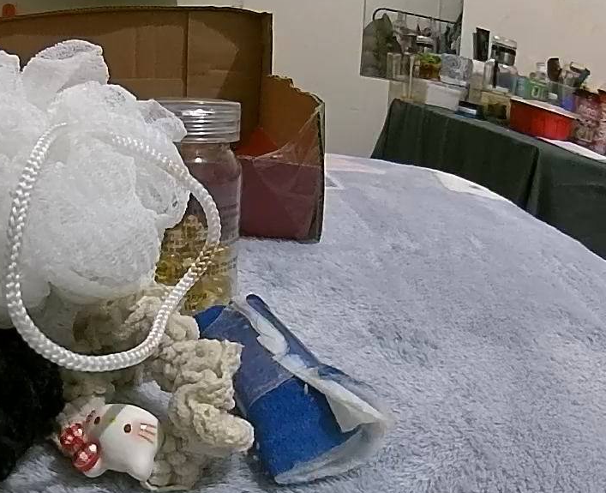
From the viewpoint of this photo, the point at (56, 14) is 42.7 cm away.
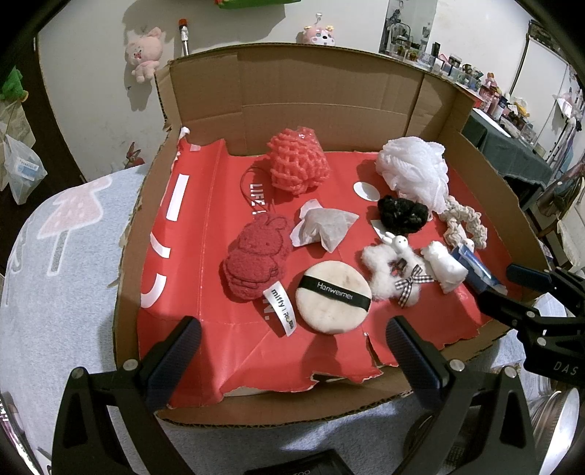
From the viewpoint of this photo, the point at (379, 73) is 17.4 cm away.
